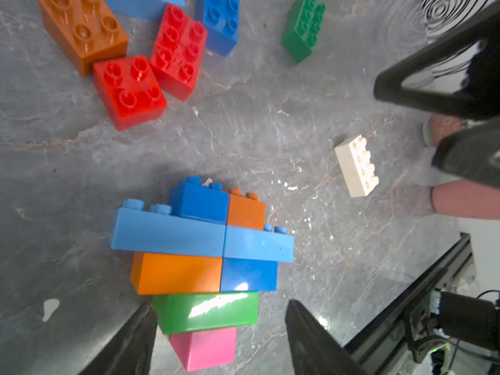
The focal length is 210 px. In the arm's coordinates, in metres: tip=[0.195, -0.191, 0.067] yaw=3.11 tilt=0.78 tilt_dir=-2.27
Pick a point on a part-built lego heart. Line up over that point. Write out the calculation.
Part-built lego heart: pixel (201, 249)
Going straight down, the gripper lands at: (193, 289)
Gap right in the picture ~ 0.005 m
Gap up in the picture ~ 0.020 m
Picture right, in the arm's axes = (cos(yaw), sin(yaw)) = (cos(3.11), sin(3.11)) = (-1.000, 0.032)
Picture up, in the arm's axes = (-sin(yaw), cos(yaw)) = (-0.032, -1.000)
Move = gap right * picture right + gap up * picture up = 0.005 * (-1.000, 0.032) + 0.020 * (-0.032, -1.000) = (-0.006, -0.020) m
New position = tip + move = (0.195, -0.191) + (-0.006, -0.020) = (0.189, -0.211) m
Length of the move = sqrt((-0.006)**2 + (-0.020)**2) = 0.021 m
Lined up to begin with (within 0.02 m)? 0.021 >= 0.02, so no
